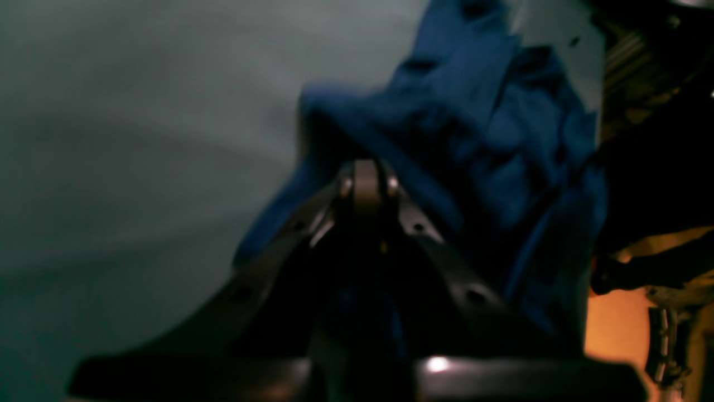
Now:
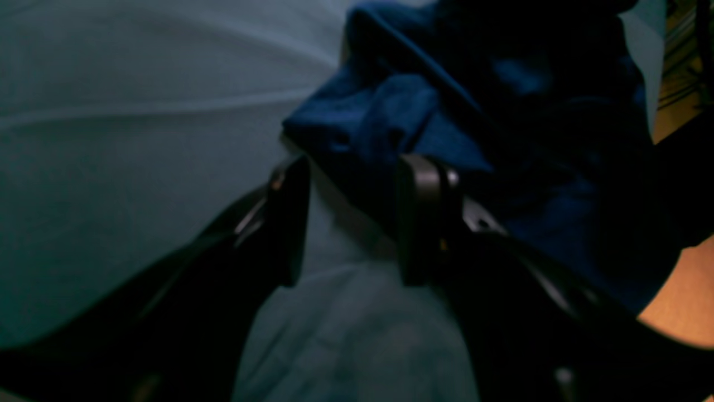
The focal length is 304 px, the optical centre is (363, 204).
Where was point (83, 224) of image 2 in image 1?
out of view
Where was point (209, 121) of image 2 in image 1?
[130, 267]
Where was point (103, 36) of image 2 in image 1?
out of view
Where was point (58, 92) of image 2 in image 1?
out of view
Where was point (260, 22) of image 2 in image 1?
[189, 102]
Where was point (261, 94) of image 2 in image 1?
[201, 211]
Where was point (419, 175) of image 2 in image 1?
moved
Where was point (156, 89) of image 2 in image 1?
[41, 227]
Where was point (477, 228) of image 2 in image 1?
on the gripper
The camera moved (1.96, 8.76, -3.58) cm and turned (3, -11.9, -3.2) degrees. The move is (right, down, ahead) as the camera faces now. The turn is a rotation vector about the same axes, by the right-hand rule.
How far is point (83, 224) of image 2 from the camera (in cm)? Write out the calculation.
Match in image 1: out of view, so can't triangulate
Depth by eye ≈ 16.5 cm
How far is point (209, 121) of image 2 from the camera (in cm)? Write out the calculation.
Match in image 1: (130, 267)
Lens distortion: small
Corrected for the turn = (130, 267) rotated by (-3, 11.9, 3.2) degrees = (213, 265)
Parallax in y = 265 - 121 = 144 px
Pixels from centre = 265 - 204 = 61 px
Depth = (focal length × move down - pixels from centre × move ahead) / parallax = (304 × 8.76 - 61 × (-3.58)) / 144 = (2663.04 - (-218.38)) / 144 = 2881.42 / 144 = 20.0 cm
